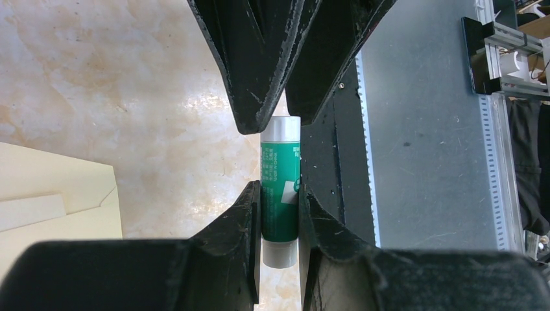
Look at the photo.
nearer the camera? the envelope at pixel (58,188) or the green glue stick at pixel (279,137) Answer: green glue stick
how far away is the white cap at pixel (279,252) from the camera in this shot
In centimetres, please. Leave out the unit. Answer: 13.4
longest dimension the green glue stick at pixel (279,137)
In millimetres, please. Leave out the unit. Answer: 73
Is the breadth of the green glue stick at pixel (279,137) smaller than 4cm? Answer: Yep.
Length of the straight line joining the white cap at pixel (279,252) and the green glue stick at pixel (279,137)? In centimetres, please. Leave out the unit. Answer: 5.5
